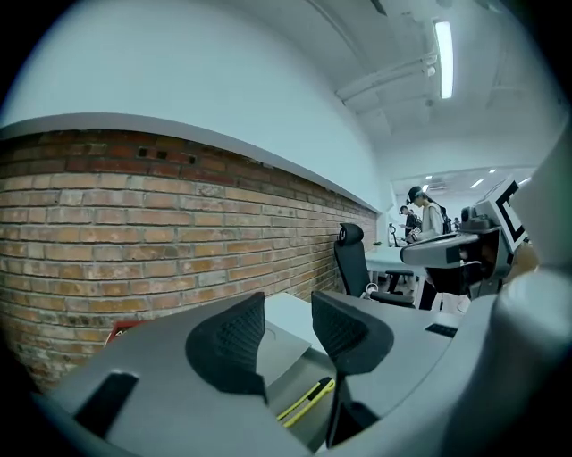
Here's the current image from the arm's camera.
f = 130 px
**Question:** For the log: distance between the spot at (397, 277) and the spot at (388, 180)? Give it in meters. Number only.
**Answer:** 2.201

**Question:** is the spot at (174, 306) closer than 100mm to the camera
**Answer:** no

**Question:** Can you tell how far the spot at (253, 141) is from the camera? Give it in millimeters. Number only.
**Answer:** 449

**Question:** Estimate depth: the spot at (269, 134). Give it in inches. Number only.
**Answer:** 19.7

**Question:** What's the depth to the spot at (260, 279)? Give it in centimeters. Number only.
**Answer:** 60.4

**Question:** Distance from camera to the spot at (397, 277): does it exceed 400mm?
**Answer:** yes

